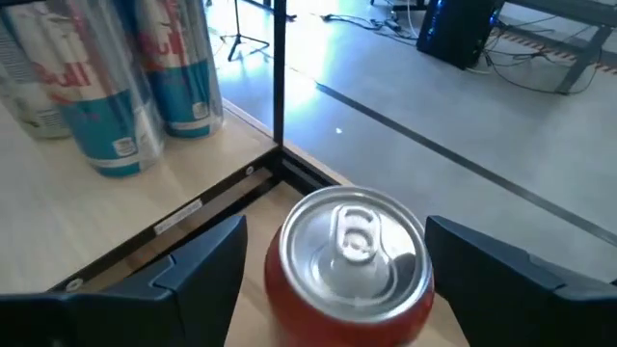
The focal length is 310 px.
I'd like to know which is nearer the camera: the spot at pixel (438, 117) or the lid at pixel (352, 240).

the lid at pixel (352, 240)

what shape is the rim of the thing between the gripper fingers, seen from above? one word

Round

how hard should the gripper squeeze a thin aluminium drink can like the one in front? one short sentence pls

Grip it gently but firmly around the sides so the thin wall doesn't dent.

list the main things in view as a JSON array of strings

["red can", "blue and silver cans", "gripper fingers", "wooden shelf with black metal frame", "black computer tower", "cables", "black stand", "grey floor"]

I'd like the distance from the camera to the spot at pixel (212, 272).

2.9 in

